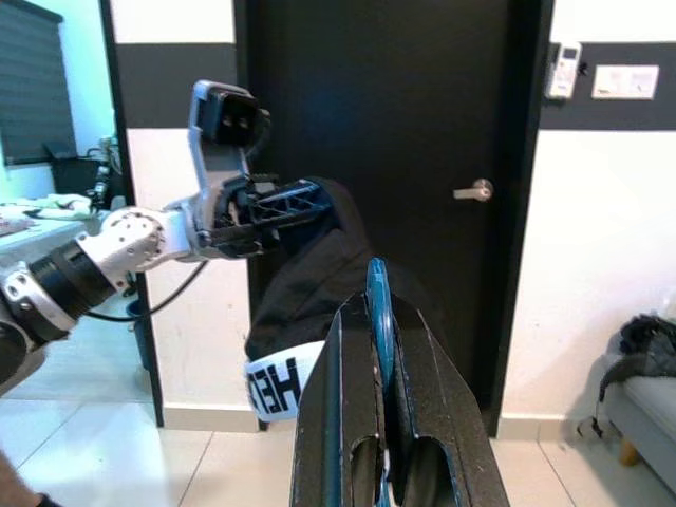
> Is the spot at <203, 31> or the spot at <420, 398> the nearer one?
the spot at <420, 398>
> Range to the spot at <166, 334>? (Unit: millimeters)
~1286 millimeters
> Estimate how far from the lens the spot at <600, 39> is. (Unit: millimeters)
~1005 millimeters
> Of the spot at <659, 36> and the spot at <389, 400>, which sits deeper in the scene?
the spot at <659, 36>
